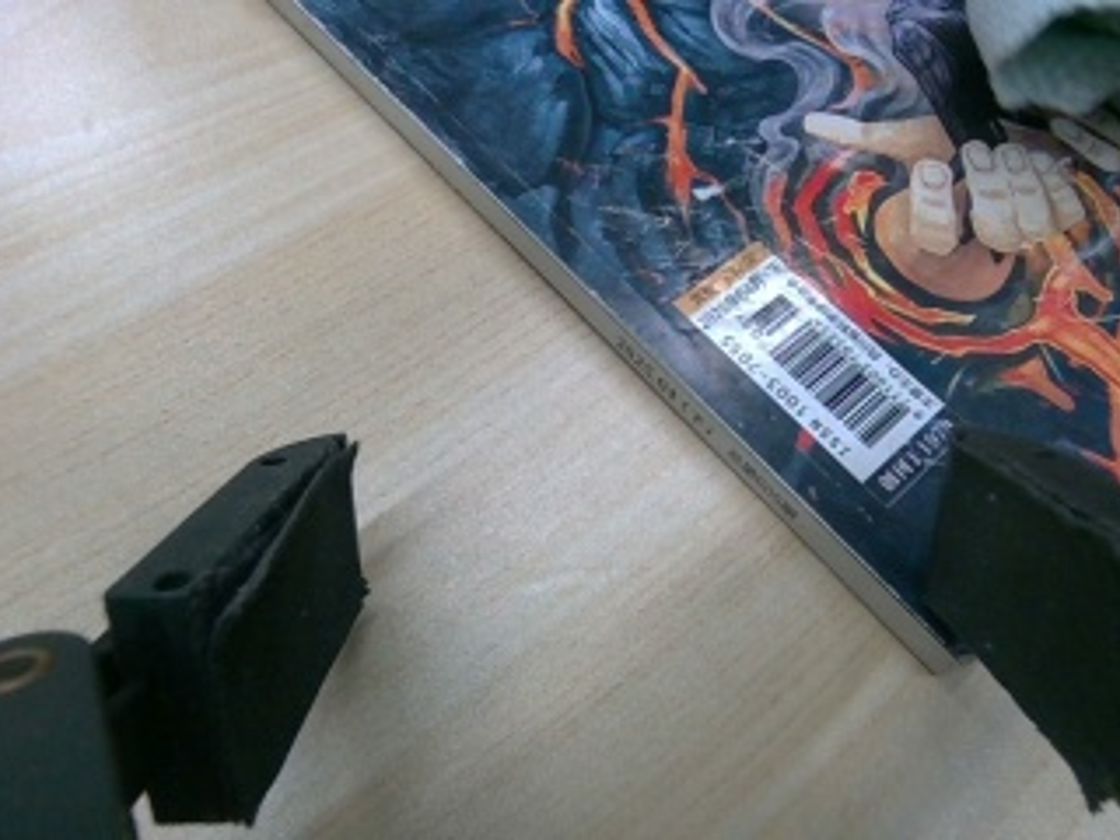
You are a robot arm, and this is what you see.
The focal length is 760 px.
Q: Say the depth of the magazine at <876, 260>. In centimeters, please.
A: 12.4 cm
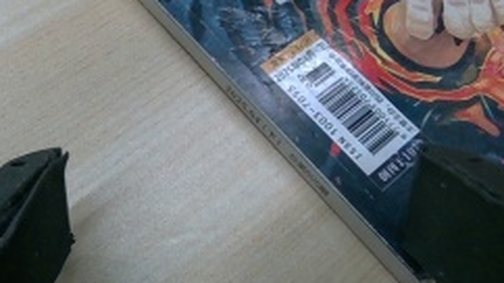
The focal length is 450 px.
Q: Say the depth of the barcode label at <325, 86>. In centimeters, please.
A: 11.6 cm
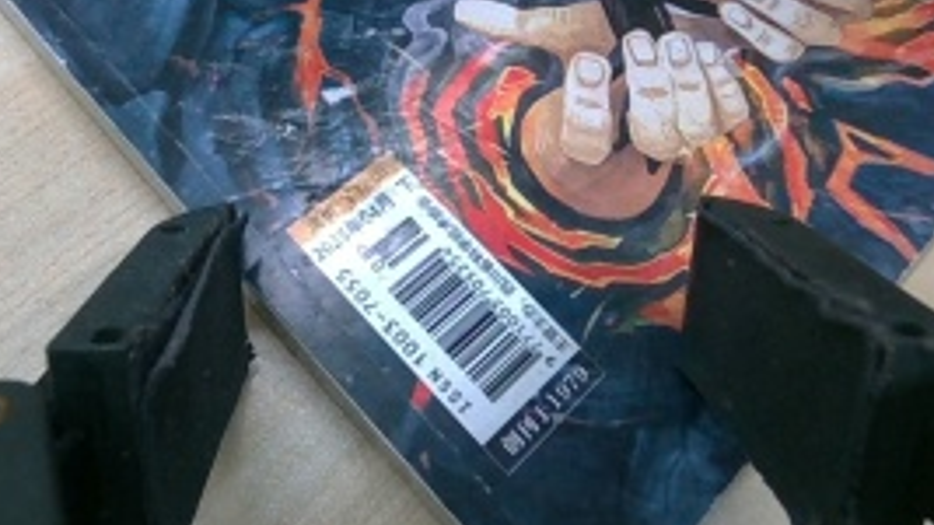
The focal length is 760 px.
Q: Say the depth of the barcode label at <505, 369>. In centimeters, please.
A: 10.0 cm
